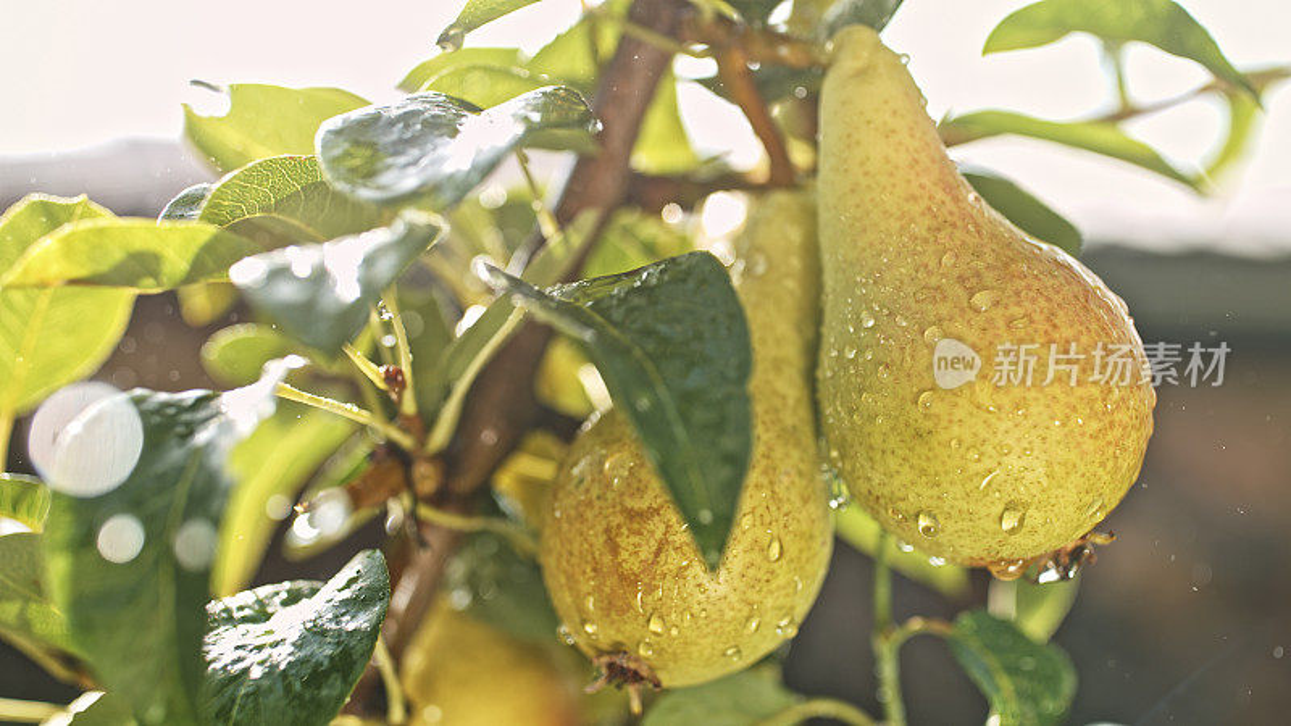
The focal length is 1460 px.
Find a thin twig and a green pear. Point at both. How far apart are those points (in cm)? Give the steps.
Thin twig: at (756, 112), depth ~ 32.4 cm
Green pear: at (948, 317), depth ~ 26.4 cm
Difference in the image plane ~ 5.6 cm
Depth difference = 32.4 - 26.4 = 6.0 cm
Straight-line distance = sqrt(difference in the image plane**2 + depth difference**2) = sqrt(5.6**2 + 6.0**2) = 8.2 cm
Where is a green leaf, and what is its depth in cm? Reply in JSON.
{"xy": [668, 371], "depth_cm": 22.3}
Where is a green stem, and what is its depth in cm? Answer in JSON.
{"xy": [349, 413], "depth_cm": 28.0}
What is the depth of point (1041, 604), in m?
0.434
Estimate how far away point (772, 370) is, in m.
0.300
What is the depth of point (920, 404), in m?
0.262
